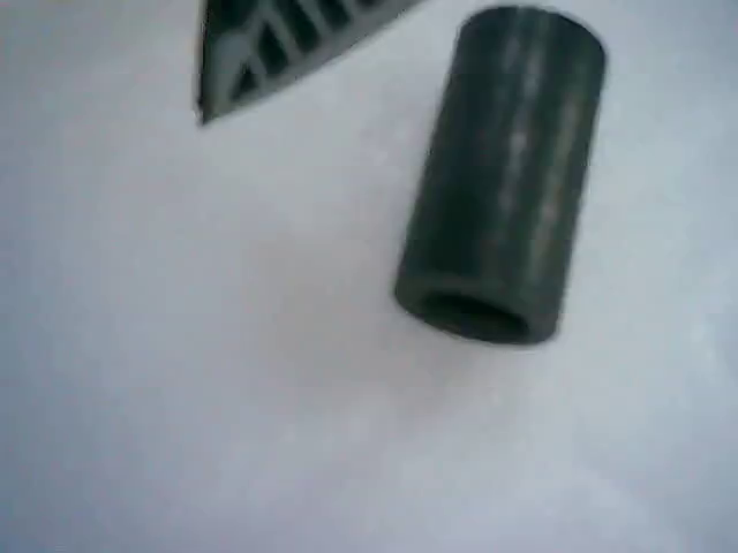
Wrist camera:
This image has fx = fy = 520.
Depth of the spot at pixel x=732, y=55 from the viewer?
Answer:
about 144 millimeters
